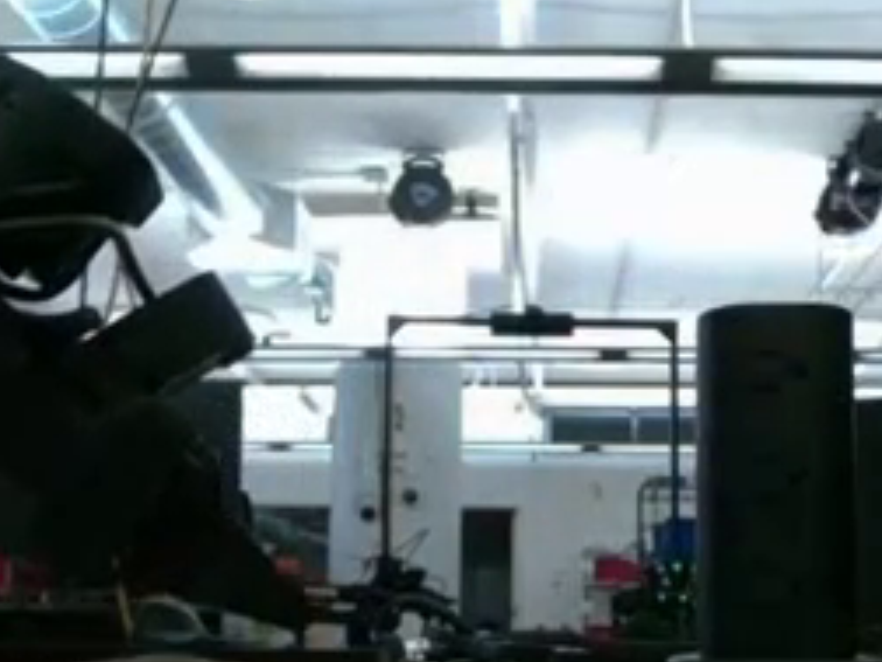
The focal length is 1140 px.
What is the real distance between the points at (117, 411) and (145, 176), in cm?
13.3
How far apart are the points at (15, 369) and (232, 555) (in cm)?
10.1
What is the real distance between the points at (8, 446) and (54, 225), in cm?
8.4
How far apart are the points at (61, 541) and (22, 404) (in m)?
0.083
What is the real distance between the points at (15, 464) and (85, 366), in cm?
4.4
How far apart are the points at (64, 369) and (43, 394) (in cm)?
1.4
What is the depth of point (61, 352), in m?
0.419
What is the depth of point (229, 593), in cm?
43.4
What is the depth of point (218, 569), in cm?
43.2
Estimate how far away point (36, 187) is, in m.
0.416
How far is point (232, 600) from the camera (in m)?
0.436
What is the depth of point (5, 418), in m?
0.410
